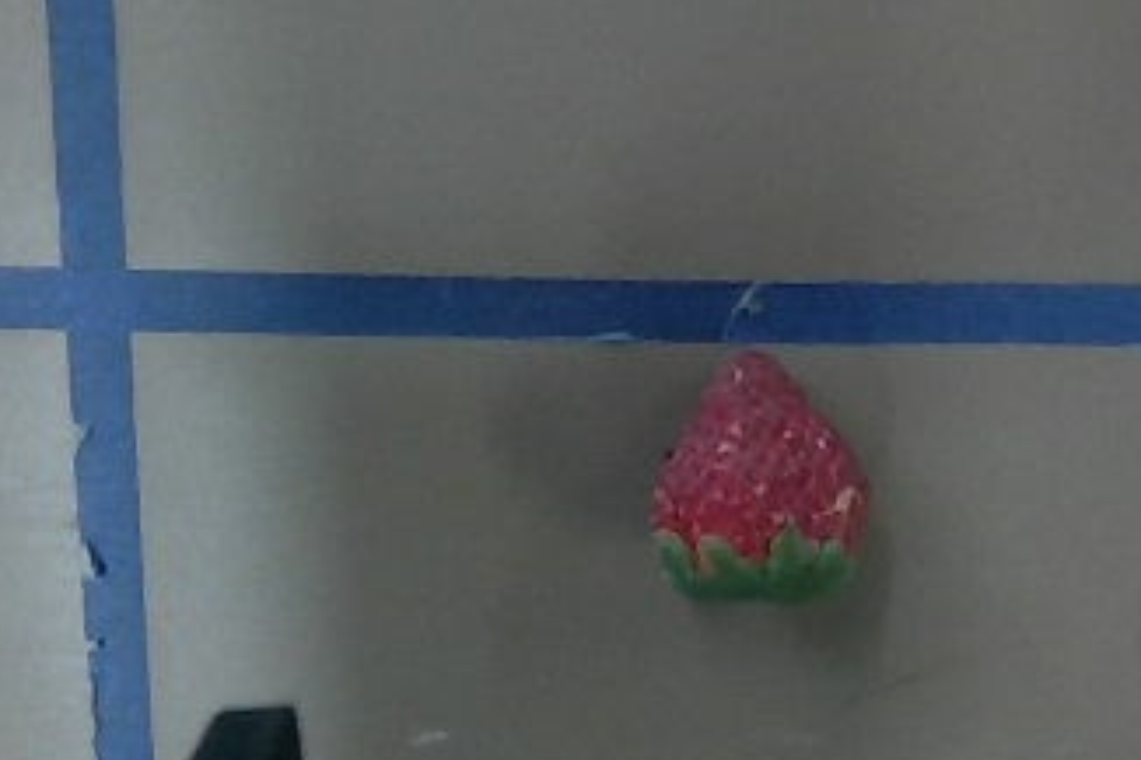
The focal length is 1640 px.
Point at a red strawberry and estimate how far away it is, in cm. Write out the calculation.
Position in the image: (764, 495)
Opposite edges: (710, 597), (817, 412)
Apparent size = sqrt((817 - 710)^2 + (597 - 412)^2) = 214 px
Physical size: about 3.1 cm
Depth = focal length * physical size / apparent size = 1640 * 3.1 / 214 = 23.8 cm
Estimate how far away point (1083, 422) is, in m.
0.254
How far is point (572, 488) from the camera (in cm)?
25.6
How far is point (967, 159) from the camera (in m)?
0.244
